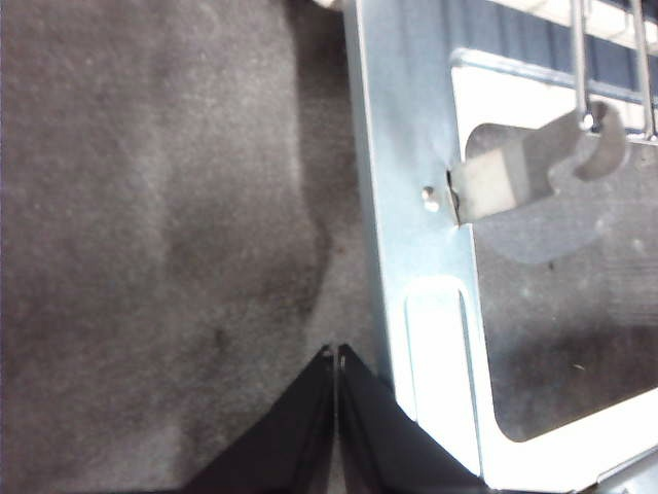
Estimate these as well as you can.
Is distance camera to point x=329, y=89 smaller than 7 cm? Answer: nope
What's the camera's distance to point x=380, y=412? (in centimetres) Reply in plain English. Answer: The scene depth at point x=380, y=412 is 8.4 cm.
Work out which of point x=19, y=248 and point x=636, y=328 is closer to the camera. Reply in plain English. Answer: Of point x=19, y=248 and point x=636, y=328, the lower depth value goes to point x=19, y=248.
Find which of point x=262, y=231 and point x=459, y=446 lies farther from the camera. Reply in plain English. Answer: For point x=262, y=231 versus point x=459, y=446, the deeper object is point x=262, y=231.
Point x=95, y=424 — depth? (in centimetres) Reply in plain English. Answer: The image puts point x=95, y=424 at a depth of 10.8 cm.
